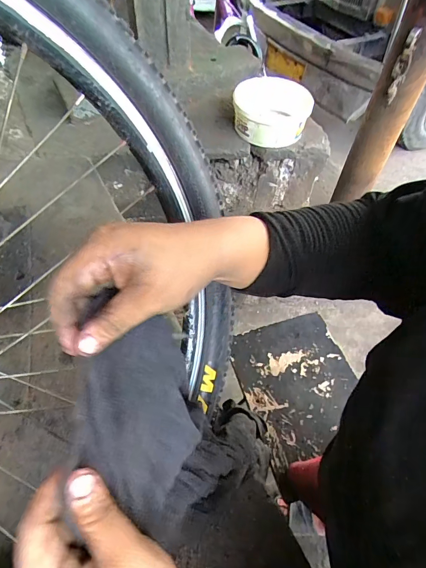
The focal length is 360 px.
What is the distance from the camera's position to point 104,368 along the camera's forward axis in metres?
0.229

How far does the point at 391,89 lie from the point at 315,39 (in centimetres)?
106.5

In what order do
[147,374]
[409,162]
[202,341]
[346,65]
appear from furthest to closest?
1. [409,162]
2. [346,65]
3. [202,341]
4. [147,374]

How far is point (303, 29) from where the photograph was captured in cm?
190.7

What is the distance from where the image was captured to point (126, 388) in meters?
0.232

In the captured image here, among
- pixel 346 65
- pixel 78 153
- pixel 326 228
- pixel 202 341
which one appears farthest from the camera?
pixel 346 65

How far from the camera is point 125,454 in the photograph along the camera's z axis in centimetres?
22.5

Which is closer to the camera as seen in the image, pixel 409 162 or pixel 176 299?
pixel 176 299

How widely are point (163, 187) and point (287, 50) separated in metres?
2.059

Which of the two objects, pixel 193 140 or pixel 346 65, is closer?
pixel 193 140

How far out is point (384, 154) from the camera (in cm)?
121.3

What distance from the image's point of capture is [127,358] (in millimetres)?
234

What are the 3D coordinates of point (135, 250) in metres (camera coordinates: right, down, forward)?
(-0.045, -0.020, 0.207)

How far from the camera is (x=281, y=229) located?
0.280m

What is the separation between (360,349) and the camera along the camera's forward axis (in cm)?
143.5

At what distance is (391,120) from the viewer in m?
1.101

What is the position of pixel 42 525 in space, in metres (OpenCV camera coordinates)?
(-0.087, 0.124, 0.182)

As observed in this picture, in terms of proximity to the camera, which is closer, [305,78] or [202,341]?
[202,341]

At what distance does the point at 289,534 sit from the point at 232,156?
31.45 inches

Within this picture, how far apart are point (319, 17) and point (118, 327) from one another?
2.232 meters

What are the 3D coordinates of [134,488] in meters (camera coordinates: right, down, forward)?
(-0.049, 0.128, 0.222)

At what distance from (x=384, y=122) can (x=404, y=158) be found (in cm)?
114.6

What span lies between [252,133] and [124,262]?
0.763 meters
